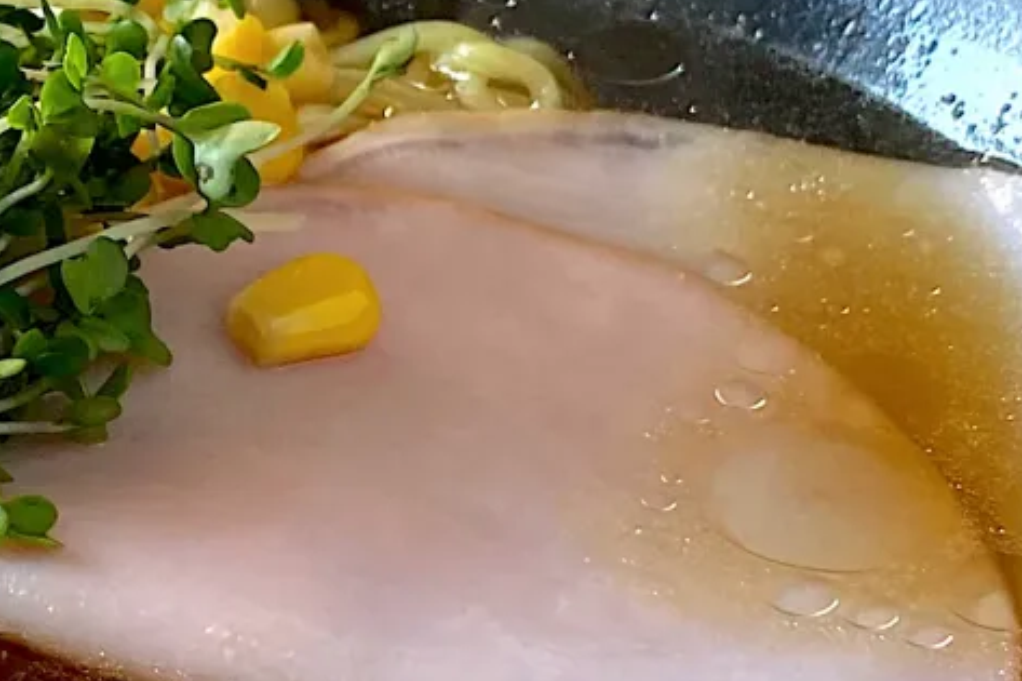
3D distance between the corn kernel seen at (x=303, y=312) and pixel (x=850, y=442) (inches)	1.6
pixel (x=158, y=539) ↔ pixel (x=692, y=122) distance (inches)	2.7
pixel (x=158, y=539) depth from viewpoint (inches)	9.4
